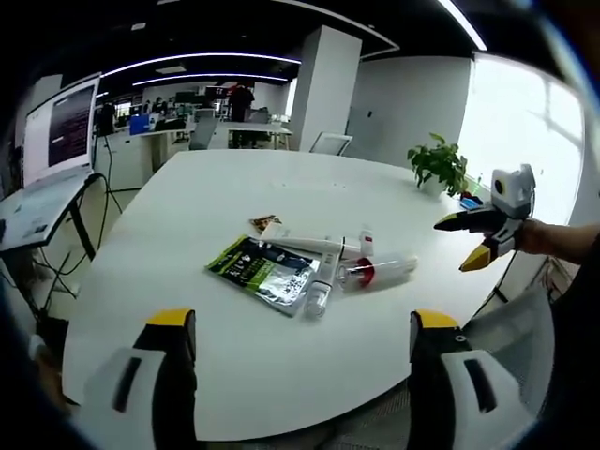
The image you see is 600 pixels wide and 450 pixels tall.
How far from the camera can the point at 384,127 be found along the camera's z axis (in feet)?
9.20

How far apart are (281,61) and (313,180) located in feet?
18.30

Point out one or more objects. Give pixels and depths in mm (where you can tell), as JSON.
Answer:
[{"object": "small clear bottle", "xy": [319, 298]}, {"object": "potted plant", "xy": [439, 164], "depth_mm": 809}, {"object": "foil pouch", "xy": [262, 267], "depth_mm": 311}]

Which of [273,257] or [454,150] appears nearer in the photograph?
[273,257]

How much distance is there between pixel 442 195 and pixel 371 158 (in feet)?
7.89

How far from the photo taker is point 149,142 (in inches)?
71.41

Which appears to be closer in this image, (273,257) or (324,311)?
(324,311)

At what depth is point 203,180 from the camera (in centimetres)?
59.3

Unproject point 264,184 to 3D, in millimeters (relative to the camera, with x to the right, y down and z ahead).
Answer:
(-127, -132, 626)

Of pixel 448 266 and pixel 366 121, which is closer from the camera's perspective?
pixel 448 266

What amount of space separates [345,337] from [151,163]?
295.5 cm

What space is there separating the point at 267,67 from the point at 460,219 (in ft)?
21.54

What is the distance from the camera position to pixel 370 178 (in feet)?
3.01

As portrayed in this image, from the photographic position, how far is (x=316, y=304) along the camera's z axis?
24.6 centimetres

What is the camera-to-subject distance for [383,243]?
0.44 m

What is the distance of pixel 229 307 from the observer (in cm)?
24.1

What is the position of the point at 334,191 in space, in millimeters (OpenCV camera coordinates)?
(104, -114, 668)

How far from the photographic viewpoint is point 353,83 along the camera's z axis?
2477 millimetres
